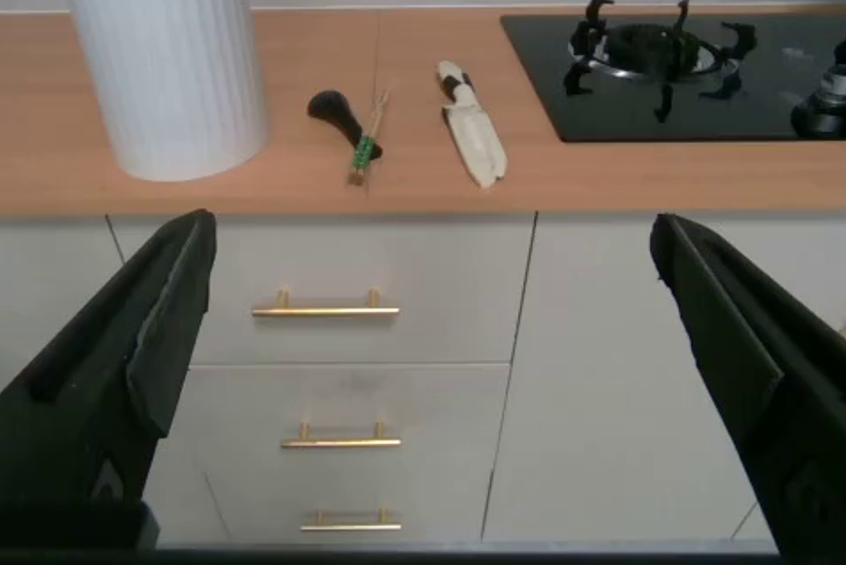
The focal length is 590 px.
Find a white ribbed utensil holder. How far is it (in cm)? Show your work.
Position in the image: (162, 47)
Edges: (87, 60), (251, 31)
Apparent span = √((251 − 87)² + (60 − 31)²) = 167 px
Physical span ≈ 13.1 cm
Depth = focal length × physical span / apparent span = 590 × 13.1 / 167 = 46.3 cm
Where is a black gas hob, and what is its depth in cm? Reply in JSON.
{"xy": [736, 68], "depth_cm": 70.3}
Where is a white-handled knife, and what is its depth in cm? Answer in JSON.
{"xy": [472, 125], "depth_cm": 56.7}
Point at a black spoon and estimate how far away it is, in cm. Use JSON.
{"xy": [339, 111], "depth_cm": 57.6}
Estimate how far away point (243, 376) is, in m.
0.66
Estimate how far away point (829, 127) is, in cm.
58.9
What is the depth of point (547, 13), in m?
0.90
